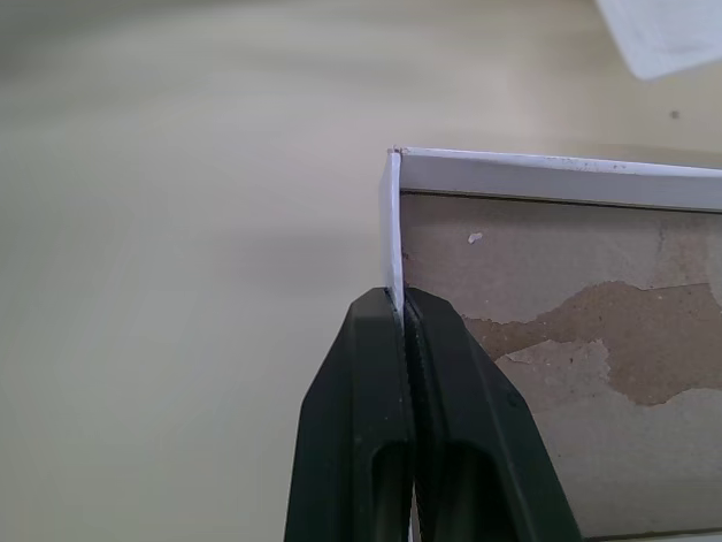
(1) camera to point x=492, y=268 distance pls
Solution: Depth: 114 millimeters.
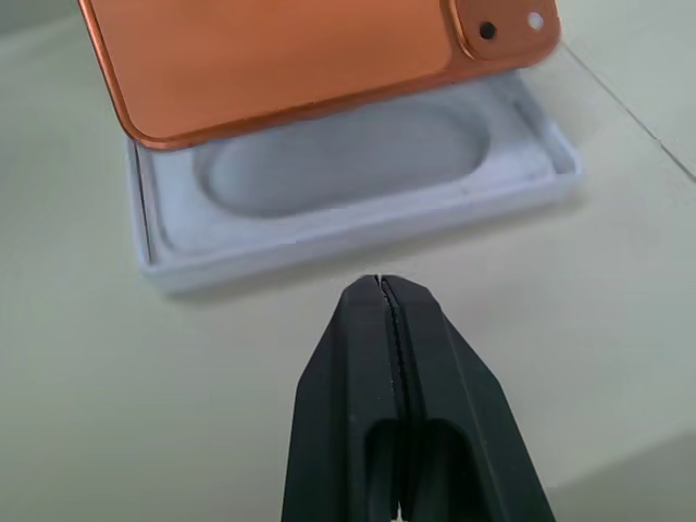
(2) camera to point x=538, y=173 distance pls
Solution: Depth: 214 millimeters.
